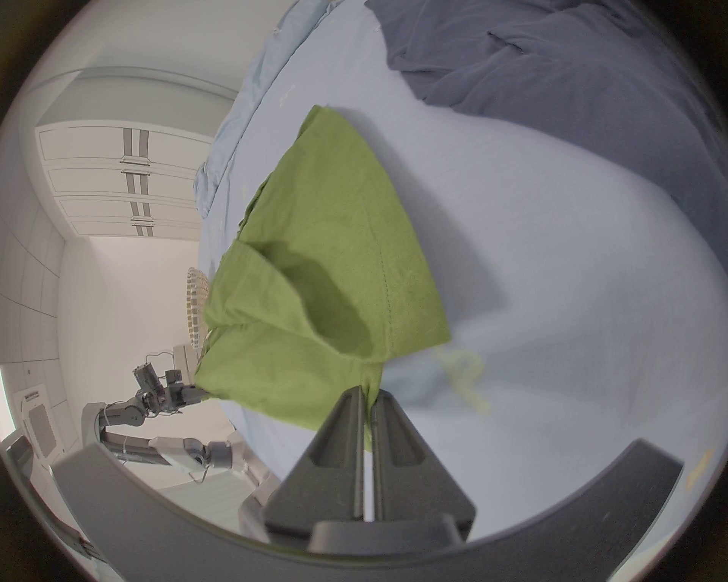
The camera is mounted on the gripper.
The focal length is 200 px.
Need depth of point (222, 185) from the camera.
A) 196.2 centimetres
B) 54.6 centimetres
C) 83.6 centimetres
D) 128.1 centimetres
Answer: B) 54.6 centimetres
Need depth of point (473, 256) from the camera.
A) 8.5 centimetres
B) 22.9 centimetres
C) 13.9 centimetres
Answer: A) 8.5 centimetres
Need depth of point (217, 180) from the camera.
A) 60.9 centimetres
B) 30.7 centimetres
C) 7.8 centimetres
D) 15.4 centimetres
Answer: A) 60.9 centimetres
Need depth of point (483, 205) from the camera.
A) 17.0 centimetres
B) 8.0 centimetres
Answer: B) 8.0 centimetres
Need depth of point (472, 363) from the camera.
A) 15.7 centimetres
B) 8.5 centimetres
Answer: B) 8.5 centimetres
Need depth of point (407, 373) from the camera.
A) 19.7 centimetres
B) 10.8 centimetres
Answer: B) 10.8 centimetres
